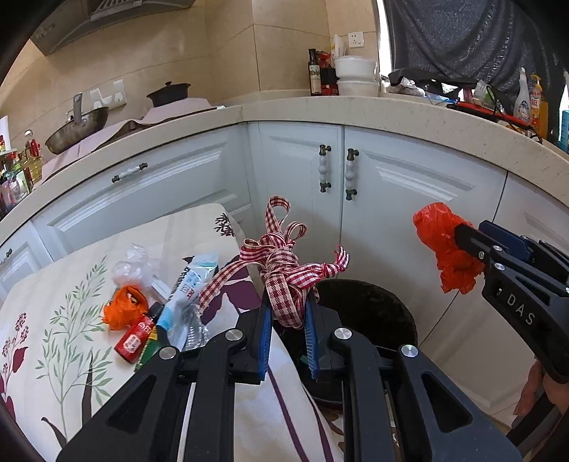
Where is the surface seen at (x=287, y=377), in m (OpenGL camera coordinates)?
(0.000, -0.105, -0.141)

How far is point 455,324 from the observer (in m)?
0.367

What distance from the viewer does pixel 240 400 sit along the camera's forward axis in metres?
0.126

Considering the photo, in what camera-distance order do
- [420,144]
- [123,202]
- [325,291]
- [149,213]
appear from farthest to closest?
[149,213] → [123,202] → [325,291] → [420,144]

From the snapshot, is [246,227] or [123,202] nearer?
[123,202]

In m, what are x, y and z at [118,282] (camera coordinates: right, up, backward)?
(-0.177, -0.046, -0.175)

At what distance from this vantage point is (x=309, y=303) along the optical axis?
101mm

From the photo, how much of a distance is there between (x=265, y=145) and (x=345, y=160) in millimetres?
305

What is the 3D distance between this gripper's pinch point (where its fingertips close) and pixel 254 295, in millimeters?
92

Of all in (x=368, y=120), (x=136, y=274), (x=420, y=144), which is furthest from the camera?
(x=368, y=120)

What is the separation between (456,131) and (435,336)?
0.481m

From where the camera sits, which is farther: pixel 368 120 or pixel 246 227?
pixel 246 227

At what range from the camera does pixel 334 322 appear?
8.9 cm

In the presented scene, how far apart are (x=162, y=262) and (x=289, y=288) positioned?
0.234 metres

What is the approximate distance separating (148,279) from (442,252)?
0.284 metres

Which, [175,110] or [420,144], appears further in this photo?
[175,110]

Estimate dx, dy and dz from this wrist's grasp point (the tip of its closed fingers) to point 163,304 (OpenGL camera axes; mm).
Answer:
(-129, -34, -64)

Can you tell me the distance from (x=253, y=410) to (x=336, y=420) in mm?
190

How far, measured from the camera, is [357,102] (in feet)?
1.069

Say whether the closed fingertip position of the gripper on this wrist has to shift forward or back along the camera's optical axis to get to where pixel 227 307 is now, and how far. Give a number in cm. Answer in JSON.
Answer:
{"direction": "forward", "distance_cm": 6.9}

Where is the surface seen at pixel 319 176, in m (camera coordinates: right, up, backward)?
(0.082, 0.158, -0.534)

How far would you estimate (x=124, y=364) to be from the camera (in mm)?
140

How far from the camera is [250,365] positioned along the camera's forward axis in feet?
0.217

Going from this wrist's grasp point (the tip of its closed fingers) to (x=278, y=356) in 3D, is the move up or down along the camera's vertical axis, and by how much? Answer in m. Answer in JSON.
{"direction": "down", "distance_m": 0.060}

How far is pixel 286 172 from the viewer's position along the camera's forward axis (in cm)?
63.2

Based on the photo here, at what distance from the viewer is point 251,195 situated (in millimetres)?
824

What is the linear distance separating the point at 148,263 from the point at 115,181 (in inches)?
17.40
